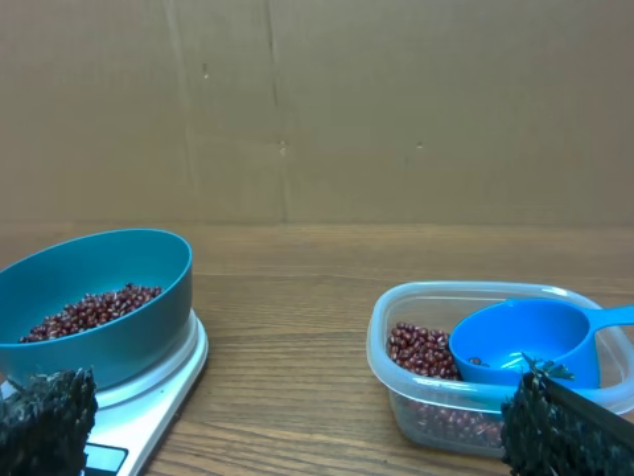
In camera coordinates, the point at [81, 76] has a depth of 62.1 cm.
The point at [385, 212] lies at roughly 62.1 cm from the camera.
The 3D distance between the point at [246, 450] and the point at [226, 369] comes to 8.7 cm.
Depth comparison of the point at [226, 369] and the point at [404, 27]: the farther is the point at [404, 27].
